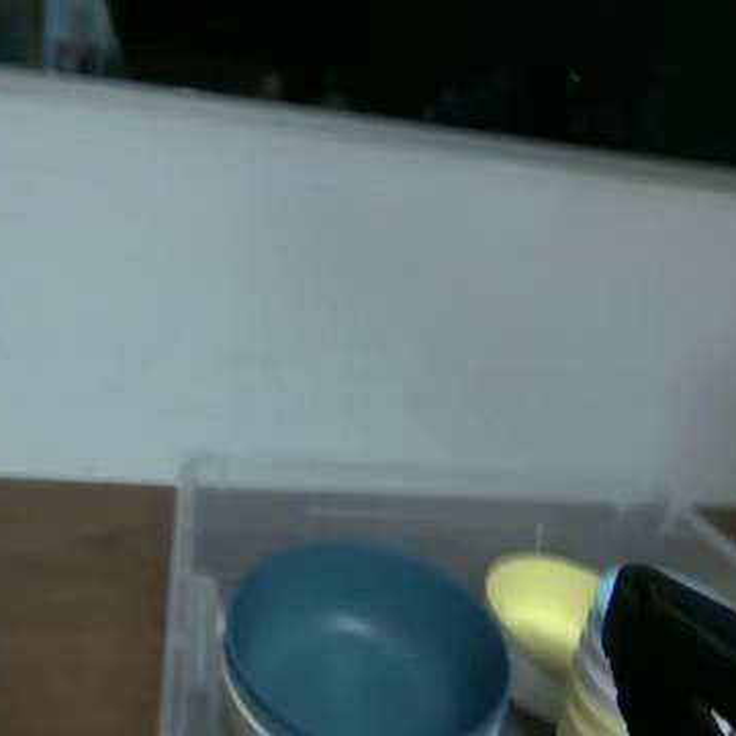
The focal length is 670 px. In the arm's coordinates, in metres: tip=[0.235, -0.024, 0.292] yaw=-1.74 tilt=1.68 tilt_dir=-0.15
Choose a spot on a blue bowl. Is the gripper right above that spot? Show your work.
Blue bowl: pixel (364, 645)
Spot straight below the gripper: below the picture
Offset right in the picture ≈ 0.102 m
Offset up in the picture ≈ 0.278 m
Picture right, in the arm's axes = (cos(yaw), sin(yaw)) = (cos(-1.74), sin(-1.74)) = (-0.168, -0.986)
Picture up, in the arm's axes = (-sin(yaw), cos(yaw)) = (0.986, -0.168)
Move = offset right × picture right + offset up × picture up = 0.102 × (-0.168, -0.986) + 0.278 × (0.986, -0.168) = (0.257, -0.147) m
Goal = tip + move = (0.235, -0.024) + (0.257, -0.147) = (0.492, -0.171) m
Distance to move = √(0.257² + (-0.147)²) = 0.296 m
Lined up (within 0.02 m)? 0.296 ≥ 0.02, so no
